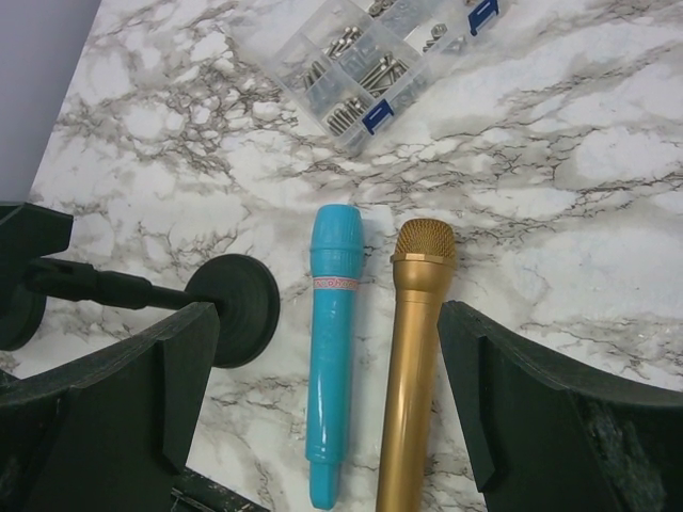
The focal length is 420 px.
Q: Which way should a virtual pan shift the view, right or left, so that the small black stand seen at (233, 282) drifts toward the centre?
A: Left
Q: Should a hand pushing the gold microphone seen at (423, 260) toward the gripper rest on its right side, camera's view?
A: Yes
